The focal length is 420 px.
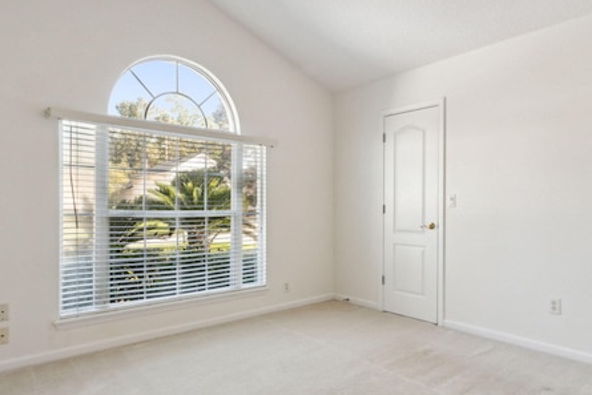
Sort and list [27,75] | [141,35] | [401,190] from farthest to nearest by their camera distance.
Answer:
[401,190]
[141,35]
[27,75]

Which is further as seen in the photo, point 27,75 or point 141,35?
point 141,35

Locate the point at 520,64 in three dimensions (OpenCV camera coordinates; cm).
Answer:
(180, -106, 333)

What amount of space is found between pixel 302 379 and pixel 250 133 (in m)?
2.41

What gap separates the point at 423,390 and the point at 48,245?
2.74 metres

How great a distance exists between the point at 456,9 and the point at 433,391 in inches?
108

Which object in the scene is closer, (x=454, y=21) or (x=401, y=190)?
(x=454, y=21)

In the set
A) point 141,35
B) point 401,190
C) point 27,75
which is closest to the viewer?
point 27,75

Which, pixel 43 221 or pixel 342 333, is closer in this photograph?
pixel 43 221

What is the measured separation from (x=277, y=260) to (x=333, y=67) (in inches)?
83.5

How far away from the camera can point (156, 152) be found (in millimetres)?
3542

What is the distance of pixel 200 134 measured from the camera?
12.3 ft

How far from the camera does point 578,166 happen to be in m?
2.98

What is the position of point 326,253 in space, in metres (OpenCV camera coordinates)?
(0.36, 0.66, 4.87)

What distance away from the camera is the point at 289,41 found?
4.21m

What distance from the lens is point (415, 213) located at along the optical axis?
408cm

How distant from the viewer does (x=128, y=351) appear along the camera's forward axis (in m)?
3.19

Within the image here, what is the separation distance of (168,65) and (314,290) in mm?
2786

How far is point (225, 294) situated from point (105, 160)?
1.60m

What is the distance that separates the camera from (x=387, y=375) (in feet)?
8.84

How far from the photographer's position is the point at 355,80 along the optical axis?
15.0 feet

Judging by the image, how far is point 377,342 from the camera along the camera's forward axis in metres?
3.37

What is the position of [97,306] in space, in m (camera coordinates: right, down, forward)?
(-1.54, 0.85, 3.24)
